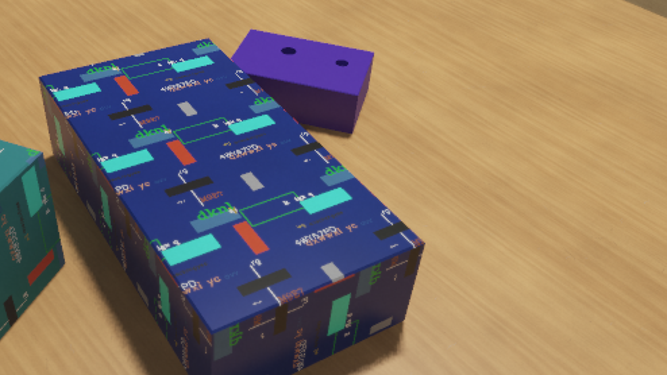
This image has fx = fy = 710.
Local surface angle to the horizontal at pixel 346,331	90 deg
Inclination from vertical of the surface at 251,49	90 deg
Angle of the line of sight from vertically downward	51 deg
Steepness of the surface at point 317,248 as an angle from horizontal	0 deg
